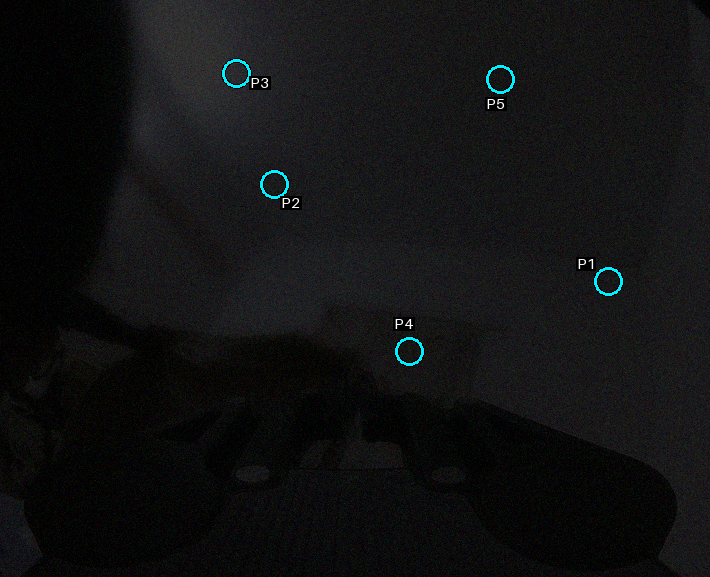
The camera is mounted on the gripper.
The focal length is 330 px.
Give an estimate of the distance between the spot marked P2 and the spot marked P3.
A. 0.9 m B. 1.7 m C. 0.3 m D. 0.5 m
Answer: A
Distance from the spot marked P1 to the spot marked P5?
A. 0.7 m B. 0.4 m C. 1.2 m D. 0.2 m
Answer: C
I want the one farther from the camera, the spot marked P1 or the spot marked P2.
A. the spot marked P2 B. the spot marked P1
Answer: A
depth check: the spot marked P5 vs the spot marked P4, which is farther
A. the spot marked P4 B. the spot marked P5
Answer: A
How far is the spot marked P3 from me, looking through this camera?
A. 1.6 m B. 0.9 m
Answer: A
